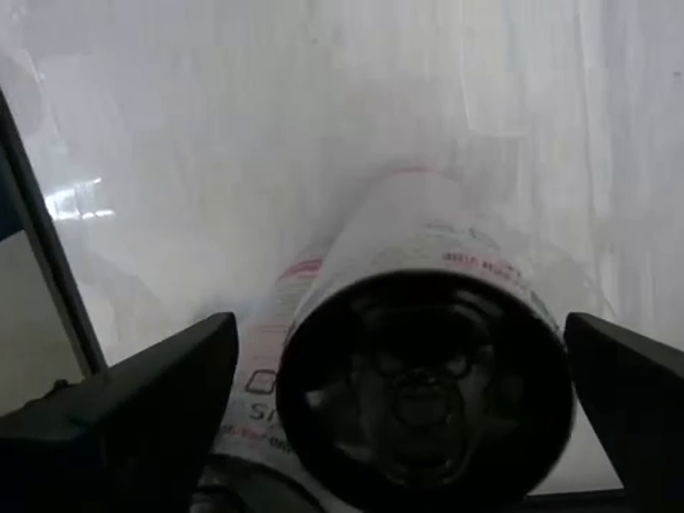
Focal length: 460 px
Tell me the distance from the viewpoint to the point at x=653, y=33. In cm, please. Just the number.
20
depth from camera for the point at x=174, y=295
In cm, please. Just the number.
28
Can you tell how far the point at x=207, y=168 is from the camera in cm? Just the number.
25
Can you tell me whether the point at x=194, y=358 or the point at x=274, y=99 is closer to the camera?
point at x=194, y=358
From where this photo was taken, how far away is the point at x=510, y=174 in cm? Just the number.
23
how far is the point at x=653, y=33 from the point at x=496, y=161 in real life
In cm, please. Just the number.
9
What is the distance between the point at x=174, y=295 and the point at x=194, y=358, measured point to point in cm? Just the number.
21
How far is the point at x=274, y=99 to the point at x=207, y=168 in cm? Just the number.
5
